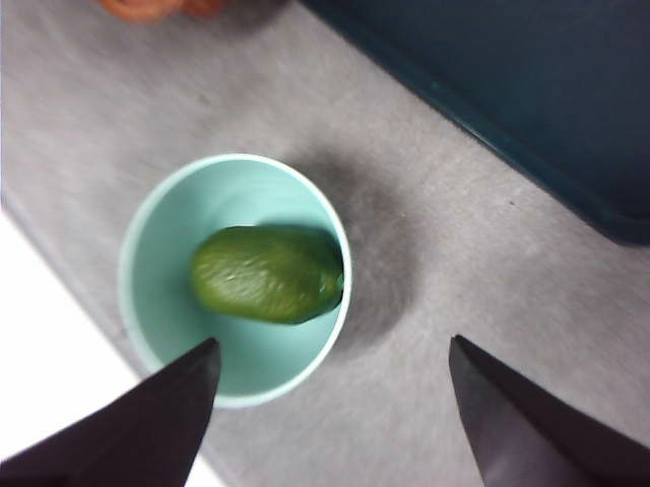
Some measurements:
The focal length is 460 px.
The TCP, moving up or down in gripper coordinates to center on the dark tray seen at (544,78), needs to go 6.5 cm up.
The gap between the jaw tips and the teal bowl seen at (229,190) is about 15.0 cm.
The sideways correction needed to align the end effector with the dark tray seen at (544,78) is 10.8 cm to the right.
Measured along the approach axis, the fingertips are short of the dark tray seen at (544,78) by 14.6 cm.
